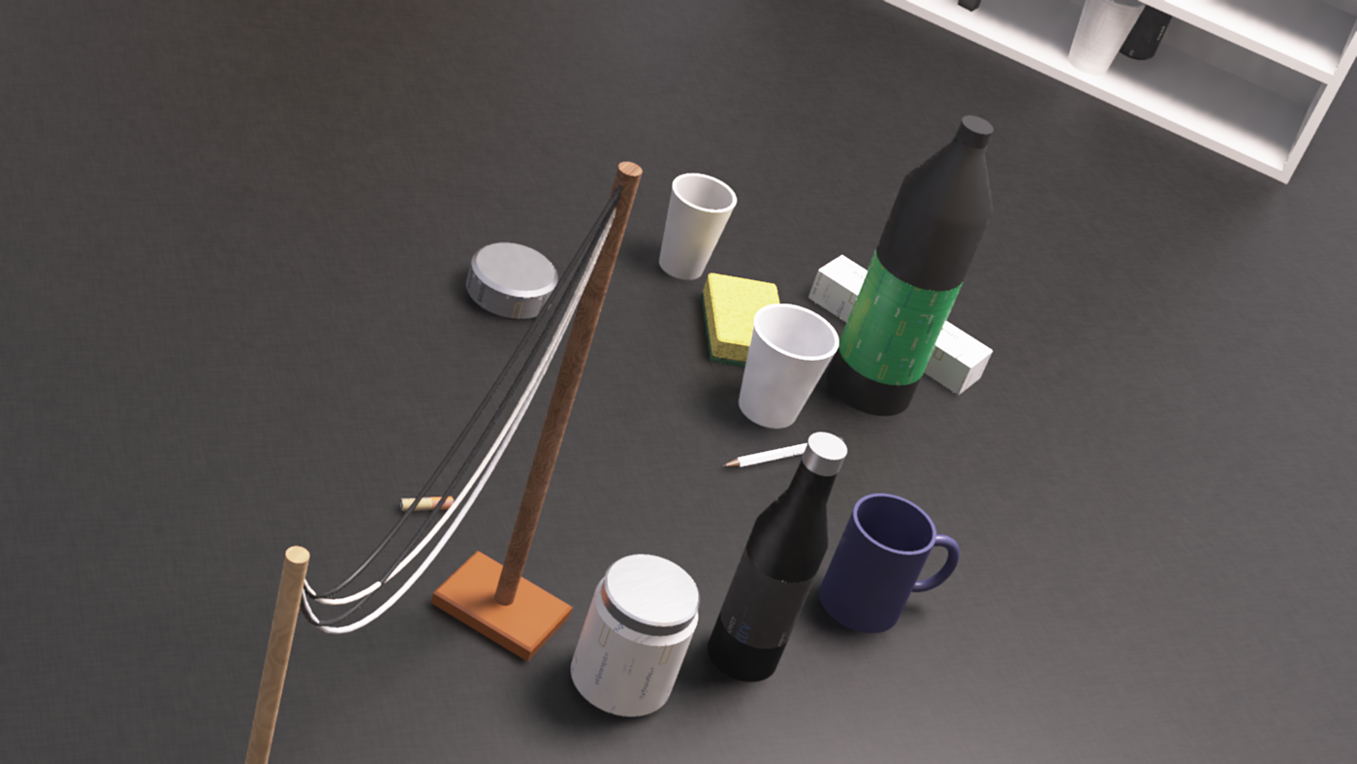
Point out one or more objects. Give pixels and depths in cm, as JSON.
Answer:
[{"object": "battery", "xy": [426, 503], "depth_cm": 162.0}, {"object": "cup", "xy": [784, 363], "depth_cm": 178.0}]

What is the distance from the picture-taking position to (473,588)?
1550 mm

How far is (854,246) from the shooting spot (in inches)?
83.91

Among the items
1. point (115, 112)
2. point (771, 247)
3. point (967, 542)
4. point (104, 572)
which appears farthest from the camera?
point (771, 247)

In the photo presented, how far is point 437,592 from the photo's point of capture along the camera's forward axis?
1.54 m

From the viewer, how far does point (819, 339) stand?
72.28 inches

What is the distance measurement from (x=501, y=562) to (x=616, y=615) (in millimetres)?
185

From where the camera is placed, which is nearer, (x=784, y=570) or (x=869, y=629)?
(x=784, y=570)

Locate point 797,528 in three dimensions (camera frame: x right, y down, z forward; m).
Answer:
(0.091, 0.112, 1.480)

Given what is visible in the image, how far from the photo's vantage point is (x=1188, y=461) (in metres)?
1.98

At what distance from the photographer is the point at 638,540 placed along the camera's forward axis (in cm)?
166.8

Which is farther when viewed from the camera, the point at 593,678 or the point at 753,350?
the point at 753,350

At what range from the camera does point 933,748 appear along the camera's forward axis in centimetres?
156.8

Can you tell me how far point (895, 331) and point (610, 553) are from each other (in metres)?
0.38

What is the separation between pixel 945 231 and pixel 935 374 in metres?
0.24

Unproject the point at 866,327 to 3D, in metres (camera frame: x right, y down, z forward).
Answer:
(0.179, -0.052, 1.853)

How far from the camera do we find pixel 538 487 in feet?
4.81

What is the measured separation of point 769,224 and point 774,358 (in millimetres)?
372
